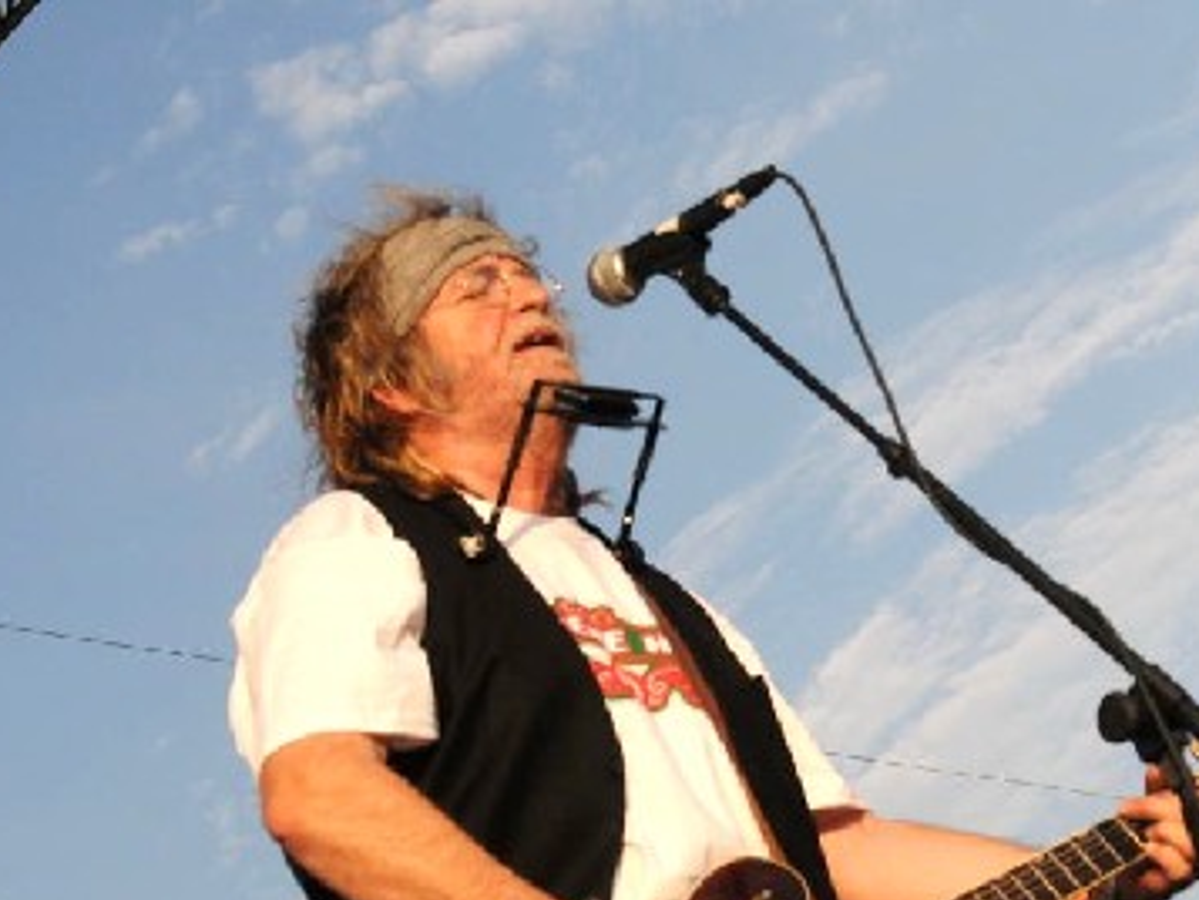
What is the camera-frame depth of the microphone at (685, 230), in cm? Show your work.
Edge pixels: (585, 277), (782, 174)
Real size parallel to the image plane ≈ 31.4 cm
Size in pixels = sqrt((782 - 585)^2 + (277 - 174)^2) = 222 px
Focal length ≈ 2450 px
Depth = focal length * real size / size in pixels = 2450 * 31.4 / 222 = 346.5 cm
